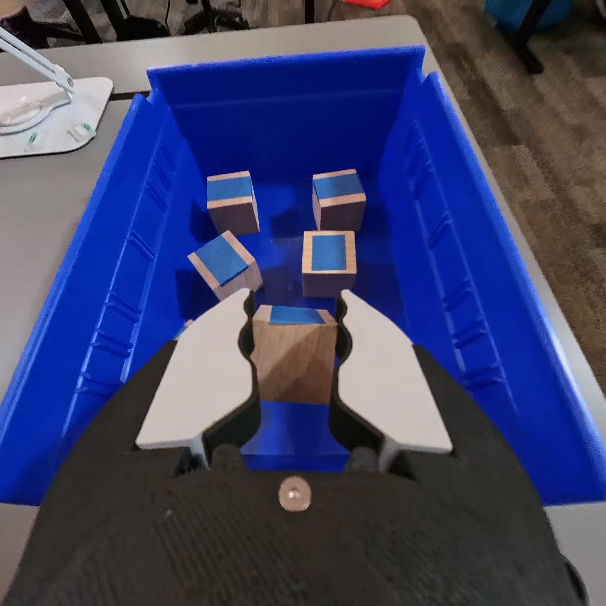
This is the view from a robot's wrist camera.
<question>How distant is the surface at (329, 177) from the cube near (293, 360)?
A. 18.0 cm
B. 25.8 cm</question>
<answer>A.</answer>
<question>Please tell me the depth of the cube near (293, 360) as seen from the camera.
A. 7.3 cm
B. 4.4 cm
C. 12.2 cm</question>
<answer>C.</answer>
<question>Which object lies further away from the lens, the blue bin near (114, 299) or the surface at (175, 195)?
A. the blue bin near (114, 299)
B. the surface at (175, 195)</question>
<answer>B.</answer>
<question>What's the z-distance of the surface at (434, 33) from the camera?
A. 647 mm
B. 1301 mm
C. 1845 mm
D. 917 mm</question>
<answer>C.</answer>
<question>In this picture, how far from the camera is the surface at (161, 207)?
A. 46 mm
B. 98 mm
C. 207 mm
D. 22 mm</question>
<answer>C.</answer>
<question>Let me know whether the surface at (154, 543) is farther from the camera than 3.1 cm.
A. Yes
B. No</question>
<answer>A.</answer>
